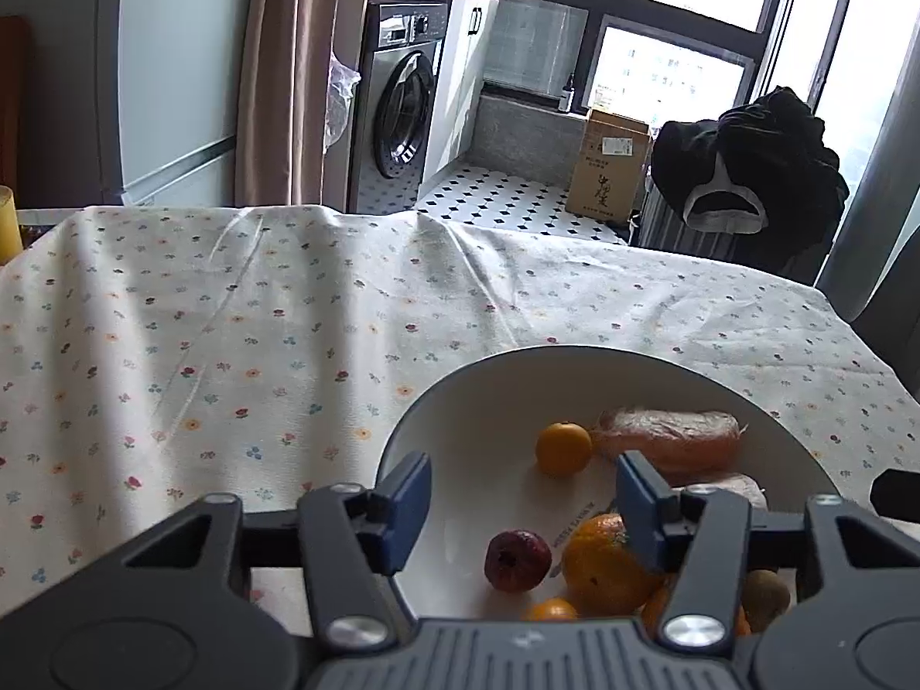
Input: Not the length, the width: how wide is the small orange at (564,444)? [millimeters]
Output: 26 mm.
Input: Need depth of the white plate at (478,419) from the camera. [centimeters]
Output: 25.0 cm.
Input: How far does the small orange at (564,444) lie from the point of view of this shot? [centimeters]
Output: 25.1 cm.
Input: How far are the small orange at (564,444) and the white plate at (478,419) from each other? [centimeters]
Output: 4.0 cm.
